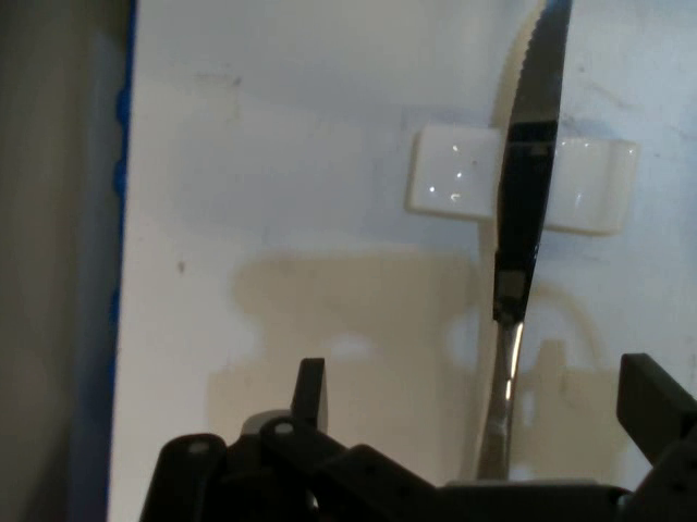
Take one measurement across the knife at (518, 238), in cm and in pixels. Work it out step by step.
Real size ≈ 1.3 cm
Opposite edges: (498, 235), (538, 241)
Apparent size = √((538 - 498)² + (241 - 235)²) = 40 px
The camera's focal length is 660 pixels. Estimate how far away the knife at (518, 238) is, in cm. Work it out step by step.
Distance = focal length · real size / apparent size = 660 · 1.3 / 40 = 21.4 cm
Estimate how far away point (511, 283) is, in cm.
23.3
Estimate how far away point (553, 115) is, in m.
0.220
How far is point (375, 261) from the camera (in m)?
0.259
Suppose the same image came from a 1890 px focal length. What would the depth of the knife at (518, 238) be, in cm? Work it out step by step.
Distance = focal length · real size / apparent size = 1890 · 1.3 / 40 = 61.4 cm
